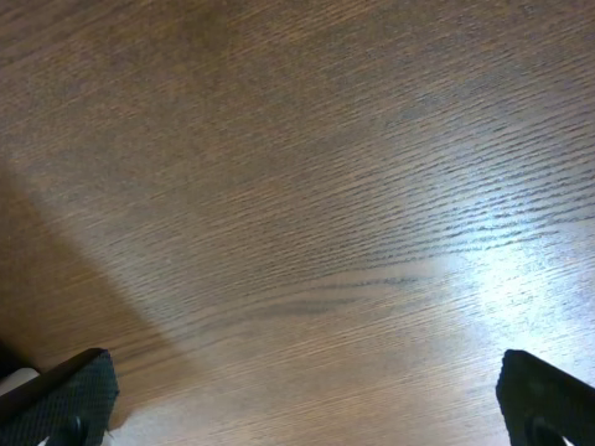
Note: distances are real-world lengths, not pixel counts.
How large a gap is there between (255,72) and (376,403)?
21.7 cm

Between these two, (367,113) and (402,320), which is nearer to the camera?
(367,113)

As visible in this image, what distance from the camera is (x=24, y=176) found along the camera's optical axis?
189 mm

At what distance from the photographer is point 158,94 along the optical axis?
0.172 metres

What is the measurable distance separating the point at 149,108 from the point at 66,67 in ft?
0.118

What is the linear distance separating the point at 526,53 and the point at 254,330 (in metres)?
0.192

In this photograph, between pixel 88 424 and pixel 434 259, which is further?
pixel 434 259

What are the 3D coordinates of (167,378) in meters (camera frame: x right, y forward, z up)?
(-0.081, 0.252, -0.097)

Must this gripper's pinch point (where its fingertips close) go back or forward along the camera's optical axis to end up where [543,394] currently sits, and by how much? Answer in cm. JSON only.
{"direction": "back", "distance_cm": 1.8}

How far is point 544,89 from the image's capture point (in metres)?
0.172

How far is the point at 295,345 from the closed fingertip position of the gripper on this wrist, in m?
0.149

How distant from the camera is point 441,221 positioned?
7.92 inches

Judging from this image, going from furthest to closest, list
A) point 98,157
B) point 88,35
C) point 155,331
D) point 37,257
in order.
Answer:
point 155,331
point 37,257
point 98,157
point 88,35

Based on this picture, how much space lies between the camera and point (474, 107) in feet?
0.575

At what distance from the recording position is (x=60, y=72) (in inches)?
6.61

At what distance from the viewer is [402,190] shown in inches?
7.62

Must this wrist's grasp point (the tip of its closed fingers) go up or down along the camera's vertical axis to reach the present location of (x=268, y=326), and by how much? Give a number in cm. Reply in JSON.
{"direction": "down", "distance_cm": 2.5}

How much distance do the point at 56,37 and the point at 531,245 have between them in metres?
0.241

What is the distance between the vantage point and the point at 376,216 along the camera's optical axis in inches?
7.88

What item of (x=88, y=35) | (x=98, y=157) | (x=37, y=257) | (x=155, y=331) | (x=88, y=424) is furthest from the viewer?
(x=155, y=331)

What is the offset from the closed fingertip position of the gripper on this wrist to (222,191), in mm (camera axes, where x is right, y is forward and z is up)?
(-37, 99, 50)

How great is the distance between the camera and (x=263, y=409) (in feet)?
0.873

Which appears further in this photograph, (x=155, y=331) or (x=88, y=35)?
(x=155, y=331)

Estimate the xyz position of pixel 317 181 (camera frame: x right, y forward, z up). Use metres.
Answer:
(0.010, 0.191, 0.020)

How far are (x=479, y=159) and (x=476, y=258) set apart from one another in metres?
0.056

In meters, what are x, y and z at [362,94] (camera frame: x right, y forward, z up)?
(0.028, 0.173, 0.055)

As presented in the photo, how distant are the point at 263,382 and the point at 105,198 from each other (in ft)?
0.478
